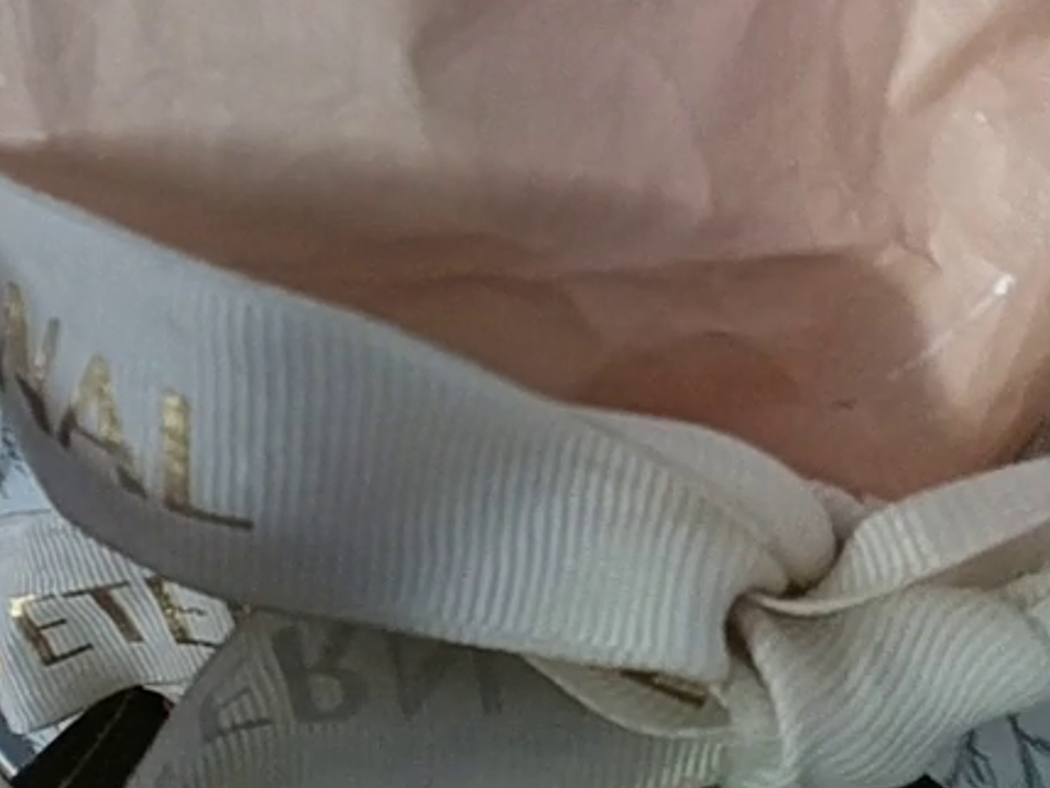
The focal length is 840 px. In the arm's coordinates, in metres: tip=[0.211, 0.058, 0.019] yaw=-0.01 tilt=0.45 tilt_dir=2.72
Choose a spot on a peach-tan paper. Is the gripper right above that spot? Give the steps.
Peach-tan paper: pixel (740, 72)
Where the gripper would land: (494, 659)
Error right in the picture ≈ 0.025 m
Error up in the picture ≈ 0.075 m
Picture right, in the arm's axes = (cos(yaw), sin(yaw)) = (cos(-0.01), sin(-0.01)) = (1.000, -0.010)
Picture up, in the arm's axes = (-sin(yaw), cos(yaw)) = (0.010, 1.000)
Move = error right · picture right + error up · picture up = 0.025 · (1.000, -0.010) + 0.075 · (0.010, 1.000) = (0.026, 0.075) m
Goal = tip + move = (0.211, 0.058) + (0.026, 0.075) = (0.237, 0.133) m
Distance to move = √(0.026² + 0.075²) = 0.079 m
Lined up (within 0.02 m)? 0.079 ≥ 0.02, so no
